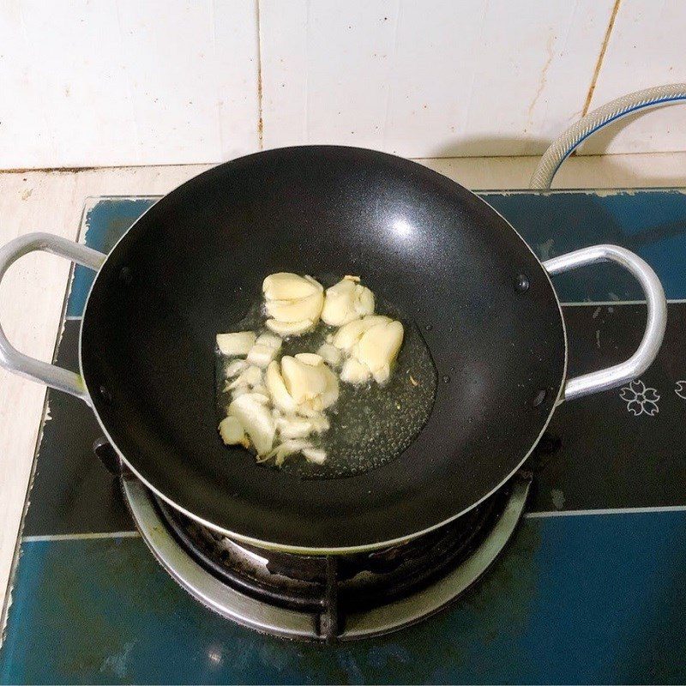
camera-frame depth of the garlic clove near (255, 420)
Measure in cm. 61.5 centimetres
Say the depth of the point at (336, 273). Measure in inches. 27.1 inches
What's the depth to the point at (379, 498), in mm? 587 millimetres
